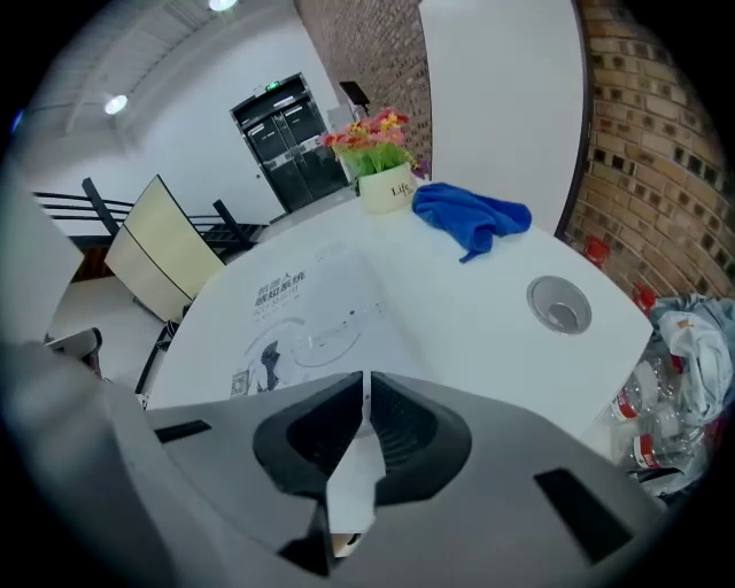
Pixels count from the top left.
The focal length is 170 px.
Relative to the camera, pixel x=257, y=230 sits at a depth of 418.0 centimetres.
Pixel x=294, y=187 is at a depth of 414.6 centimetres.
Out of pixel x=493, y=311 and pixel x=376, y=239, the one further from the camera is pixel x=376, y=239.
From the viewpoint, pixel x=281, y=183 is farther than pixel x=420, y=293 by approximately 380.8 centimetres.
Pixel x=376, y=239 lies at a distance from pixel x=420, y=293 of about 13.6 centimetres.
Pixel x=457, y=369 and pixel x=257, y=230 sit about 539.4 centimetres from each other.
